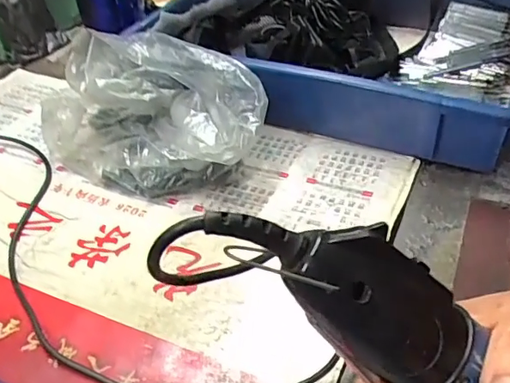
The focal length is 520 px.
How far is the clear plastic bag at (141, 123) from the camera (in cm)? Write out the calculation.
Opposite edges: (41, 110), (267, 110)
True span ≈ 22.2 cm
Span in the image = 267 − 41 = 226 px
Distance from the camera = focal length × true span / span in the image = 520 × 22.2 / 226 = 51.1 cm
